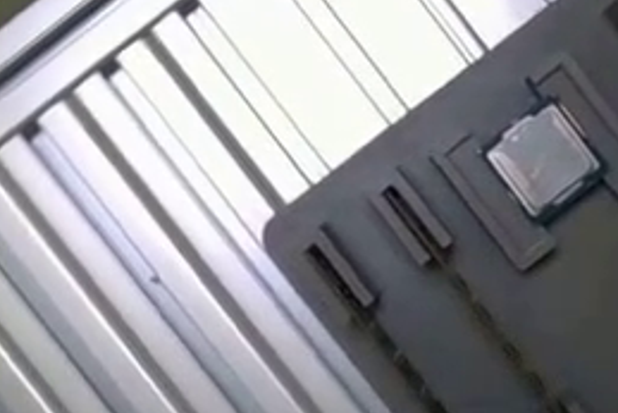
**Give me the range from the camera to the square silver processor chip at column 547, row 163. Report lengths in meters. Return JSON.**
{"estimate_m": 0.353}

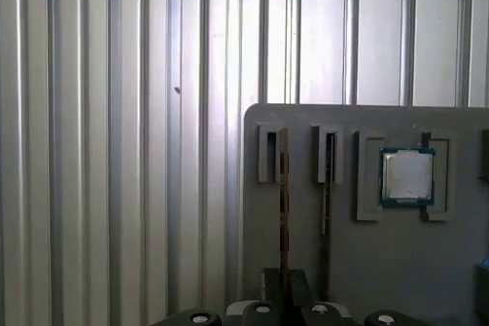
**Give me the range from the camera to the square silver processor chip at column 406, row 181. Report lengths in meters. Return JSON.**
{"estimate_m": 0.244}

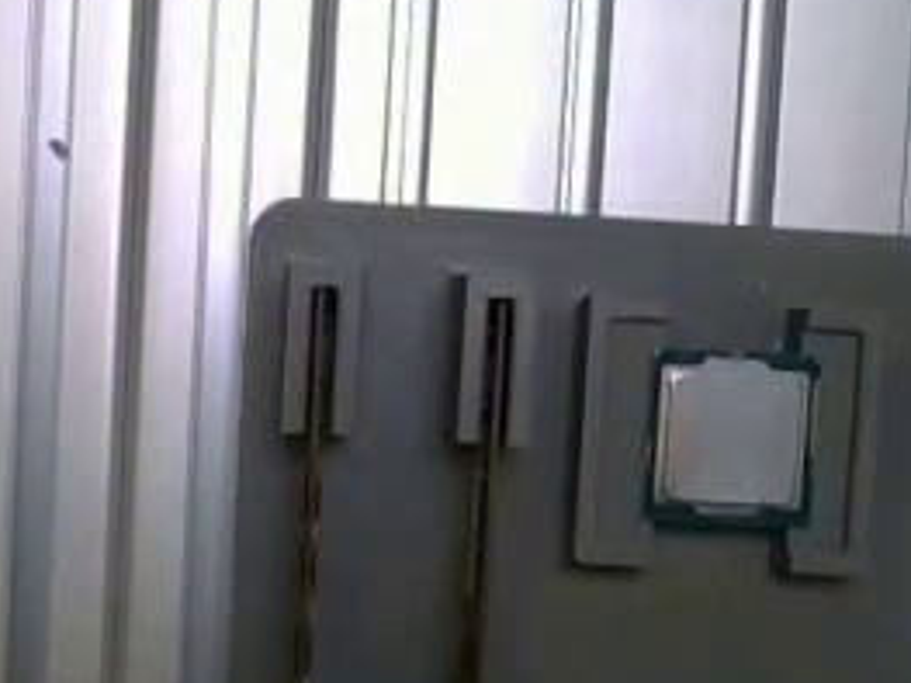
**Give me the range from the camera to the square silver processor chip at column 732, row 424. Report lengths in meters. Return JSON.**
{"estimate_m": 0.289}

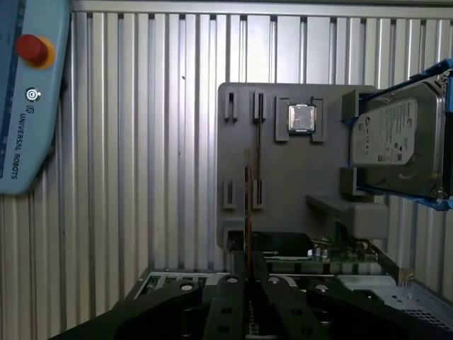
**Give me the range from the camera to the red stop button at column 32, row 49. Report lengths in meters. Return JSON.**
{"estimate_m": 0.307}

